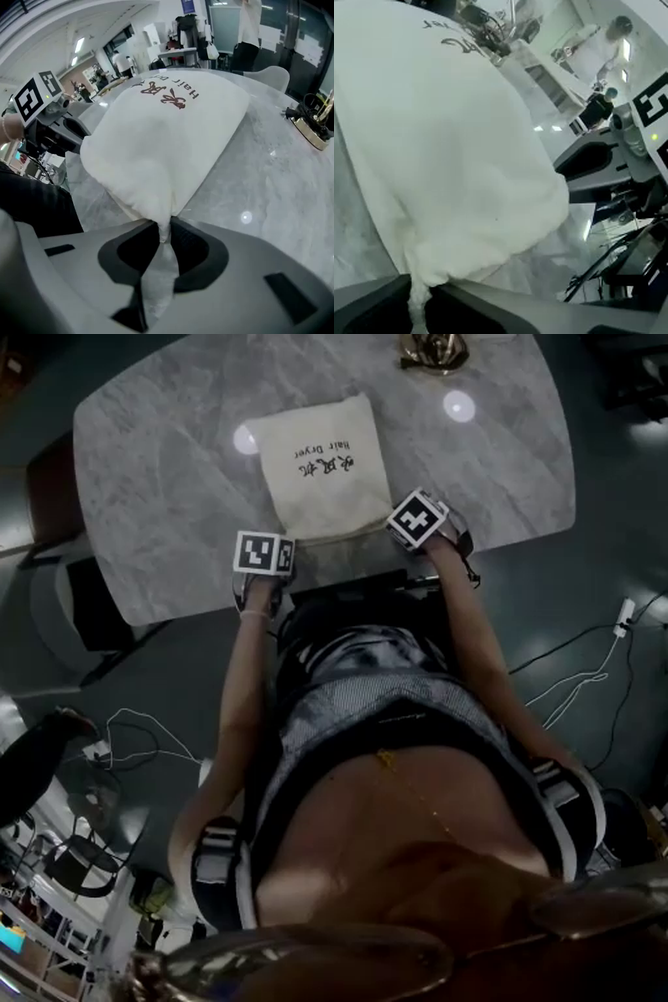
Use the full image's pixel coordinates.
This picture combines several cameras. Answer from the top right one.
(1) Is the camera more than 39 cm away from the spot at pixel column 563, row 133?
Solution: yes
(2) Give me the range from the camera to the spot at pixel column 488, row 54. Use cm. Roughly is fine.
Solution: 43 cm
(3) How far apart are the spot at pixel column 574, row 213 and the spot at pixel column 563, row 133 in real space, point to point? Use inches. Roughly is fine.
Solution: 12 in
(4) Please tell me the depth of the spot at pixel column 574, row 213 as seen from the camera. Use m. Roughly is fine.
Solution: 0.33 m
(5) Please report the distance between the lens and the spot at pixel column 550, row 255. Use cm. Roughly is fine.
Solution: 22 cm
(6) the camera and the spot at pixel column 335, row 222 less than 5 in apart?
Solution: yes
